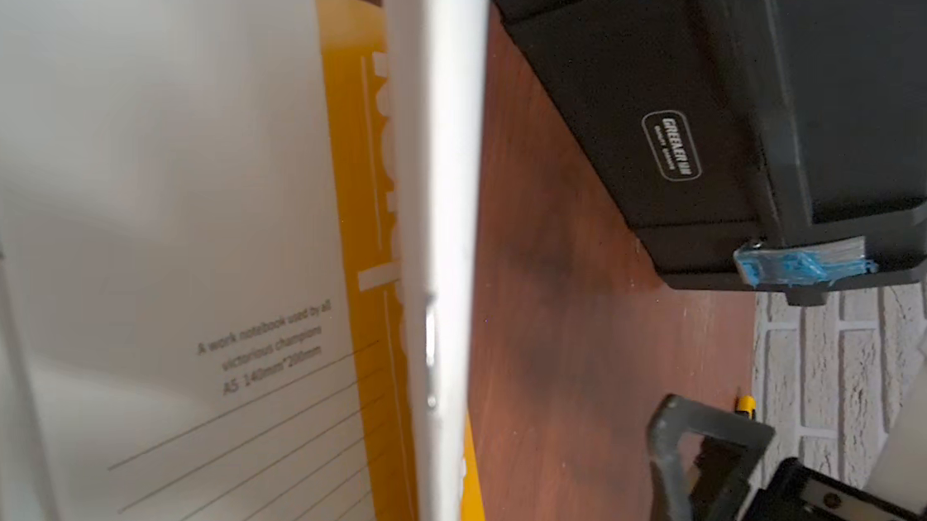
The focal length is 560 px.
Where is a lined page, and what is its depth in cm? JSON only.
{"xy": [136, 52], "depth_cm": 12.2}
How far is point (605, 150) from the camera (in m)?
0.337
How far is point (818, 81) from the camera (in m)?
0.248
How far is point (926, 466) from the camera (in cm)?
20.2
